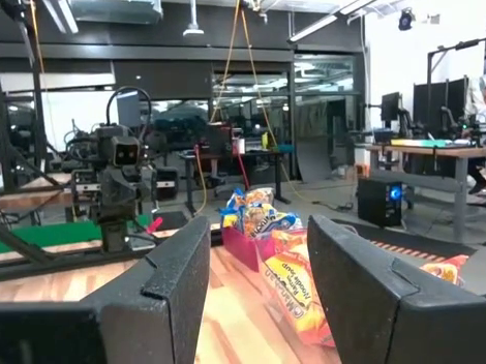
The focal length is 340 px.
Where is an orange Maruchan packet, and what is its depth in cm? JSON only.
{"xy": [285, 272], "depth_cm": 47.8}
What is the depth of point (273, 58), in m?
5.384
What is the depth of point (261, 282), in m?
0.598
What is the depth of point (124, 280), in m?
0.065
